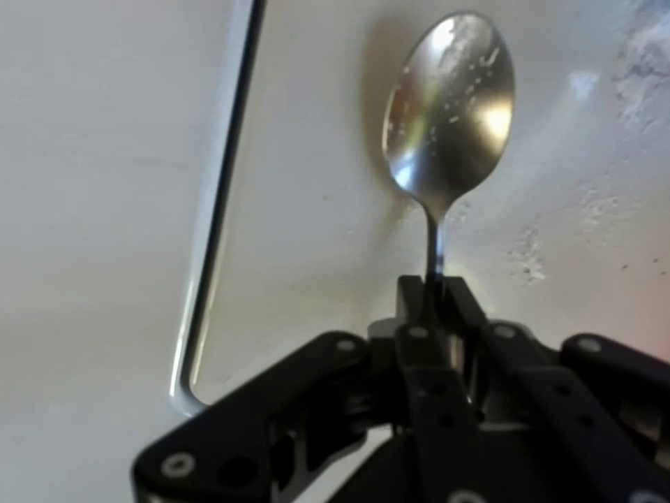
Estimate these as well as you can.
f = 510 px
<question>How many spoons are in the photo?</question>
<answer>There is one spoon.</answer>
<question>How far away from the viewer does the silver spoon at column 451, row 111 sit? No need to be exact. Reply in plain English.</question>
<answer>I'd say 14 cm.</answer>
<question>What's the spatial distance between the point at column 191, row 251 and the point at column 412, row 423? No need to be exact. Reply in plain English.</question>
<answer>It's about 10 cm.</answer>
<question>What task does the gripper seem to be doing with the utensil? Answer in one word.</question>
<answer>Scooping</answer>
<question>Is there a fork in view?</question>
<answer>No, there is no fork in view.</answer>
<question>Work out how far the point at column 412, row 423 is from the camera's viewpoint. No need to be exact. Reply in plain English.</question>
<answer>That's 9 cm.</answer>
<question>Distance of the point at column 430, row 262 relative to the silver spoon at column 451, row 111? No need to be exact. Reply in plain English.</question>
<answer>Around 5 cm, point to point.</answer>
